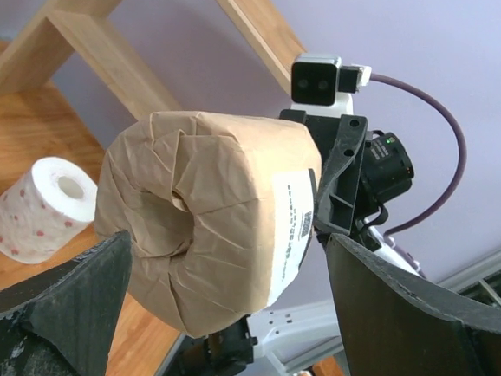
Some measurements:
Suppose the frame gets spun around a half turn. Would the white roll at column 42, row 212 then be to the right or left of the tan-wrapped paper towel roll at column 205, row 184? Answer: right
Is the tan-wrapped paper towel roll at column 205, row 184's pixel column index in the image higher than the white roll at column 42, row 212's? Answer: yes
